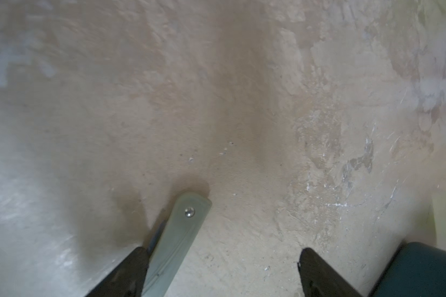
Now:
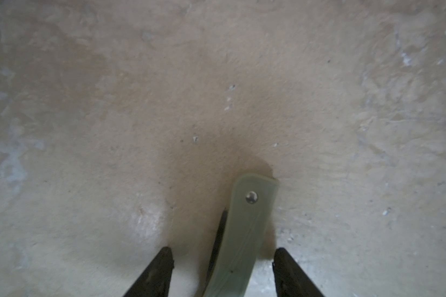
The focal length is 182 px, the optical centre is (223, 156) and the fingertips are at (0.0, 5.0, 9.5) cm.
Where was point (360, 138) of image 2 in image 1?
[274, 216]
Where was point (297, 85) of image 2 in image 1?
[262, 166]
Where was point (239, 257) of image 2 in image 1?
[167, 263]
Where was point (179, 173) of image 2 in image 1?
[164, 176]
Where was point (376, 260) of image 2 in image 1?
out of view
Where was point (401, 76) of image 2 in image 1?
[303, 194]
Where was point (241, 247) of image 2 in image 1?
[171, 253]
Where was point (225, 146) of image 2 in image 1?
[206, 177]
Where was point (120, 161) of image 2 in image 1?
[121, 138]
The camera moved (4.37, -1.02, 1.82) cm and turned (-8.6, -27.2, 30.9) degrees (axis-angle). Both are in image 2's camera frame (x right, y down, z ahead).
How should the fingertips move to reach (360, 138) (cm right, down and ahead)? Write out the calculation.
In image 1: (274, 216)
Lens distortion: small, but non-square pixels can throw off triangulation
Depth by eye ~ 9.3 cm
Right of the camera = (x - centre x) * depth / focal length = (360 - 223) * 9.3 / 182 = 7.0 cm
Down from the camera = (y - centre y) * depth / focal length = (138 - 156) * 9.3 / 182 = -0.9 cm
Offset = (right, down, depth) - fingertips = (7.0, -0.9, 9.3) - (0.0, 5.0, 9.5) = (7.0, -5.9, -0.2) cm
Between the fingers? no
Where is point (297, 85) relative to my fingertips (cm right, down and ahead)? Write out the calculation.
In image 1: (262, 166)
Lens distortion: small
Corrected for the turn = (262, 166) rotated by (8.6, 27.2, -30.9) degrees = (359, 84)
Shift in x = 359 - 297 = 62 px
Pixels from centre = 359 - 223 = 136 px
Depth = (focal length * move right - pixels from centre * move ahead) / shift = (182 * 4.37 - 136 * 1.82) / 62 = (795.34 - 247.52) / 62 = 547.82 / 62 = 8.8 cm
Right of the camera ~ 3.6 cm
Down from the camera ~ -3.2 cm
Offset = (right, down, depth) - fingertips = (3.6, -3.2, 8.8) - (0.0, 5.0, 9.5) = (3.6, -8.2, -0.7) cm
Between the fingers? no
